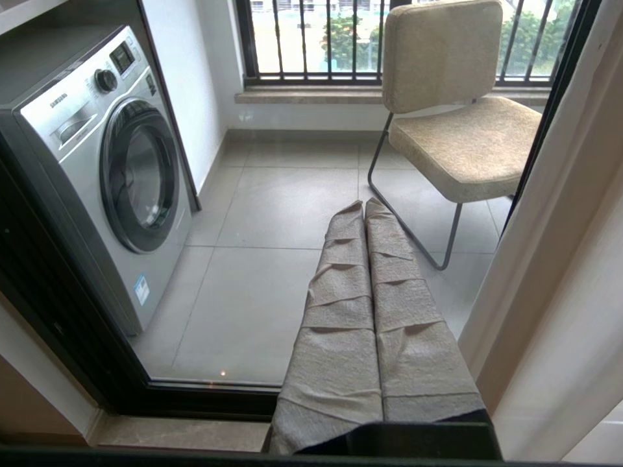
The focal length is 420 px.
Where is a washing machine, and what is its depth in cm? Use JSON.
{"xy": [63, 80], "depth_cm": 97.5}
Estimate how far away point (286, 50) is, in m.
2.028
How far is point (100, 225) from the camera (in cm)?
108.5
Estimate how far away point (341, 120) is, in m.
2.091
